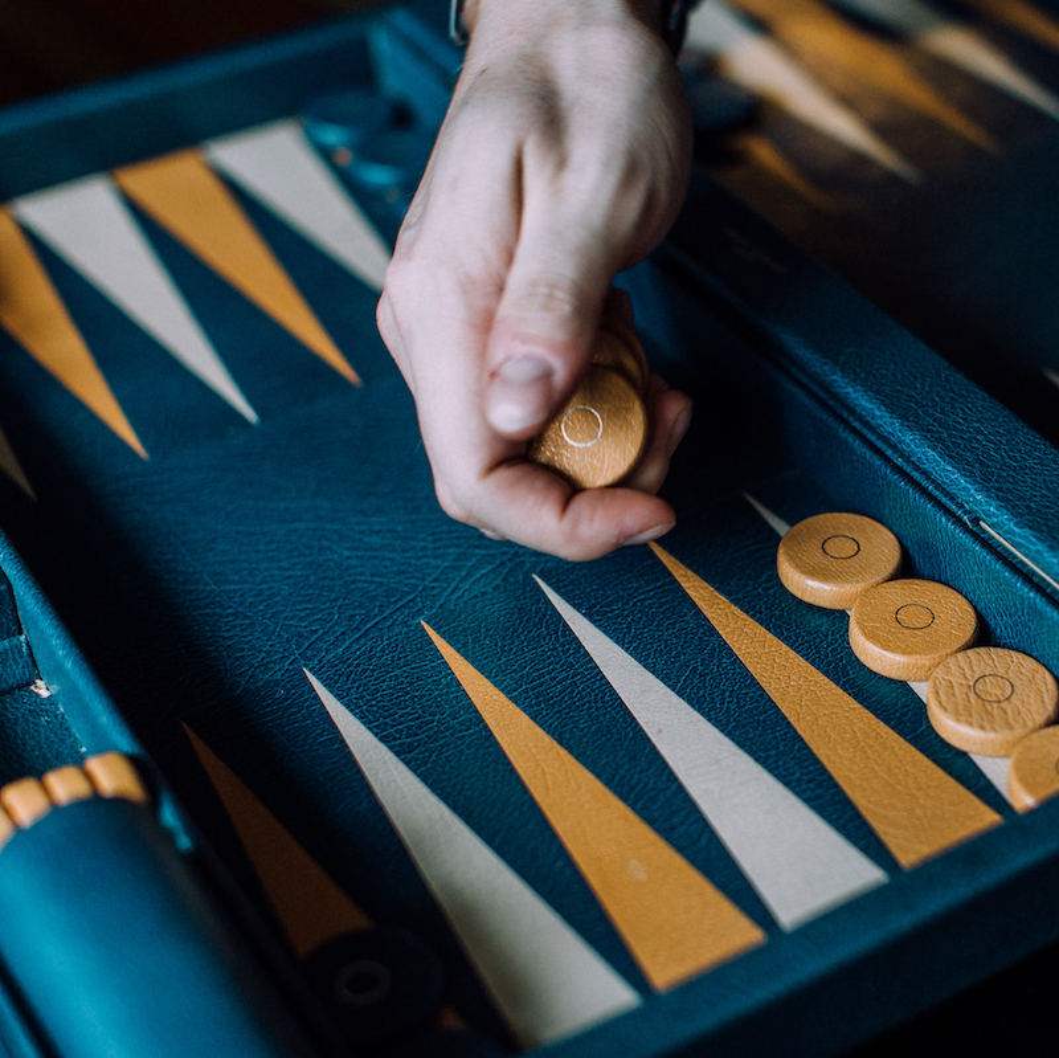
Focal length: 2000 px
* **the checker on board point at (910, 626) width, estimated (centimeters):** 3.2
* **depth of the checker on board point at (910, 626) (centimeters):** 49.8
